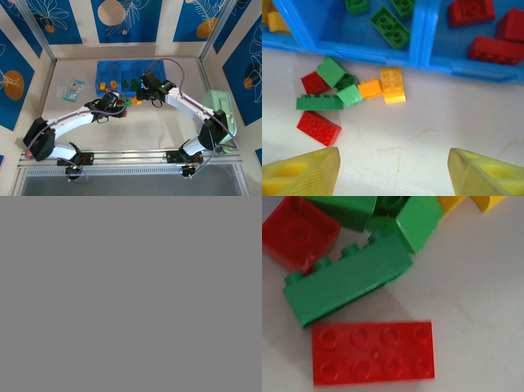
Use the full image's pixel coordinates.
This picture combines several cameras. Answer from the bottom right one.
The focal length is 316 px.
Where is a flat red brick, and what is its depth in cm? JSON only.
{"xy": [373, 353], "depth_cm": 15.9}
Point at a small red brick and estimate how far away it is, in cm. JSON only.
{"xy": [296, 230], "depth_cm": 15.7}
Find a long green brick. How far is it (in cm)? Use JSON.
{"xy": [348, 278], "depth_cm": 15.0}
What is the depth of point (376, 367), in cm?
15.9
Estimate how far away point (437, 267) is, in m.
0.193
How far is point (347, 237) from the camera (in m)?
0.184
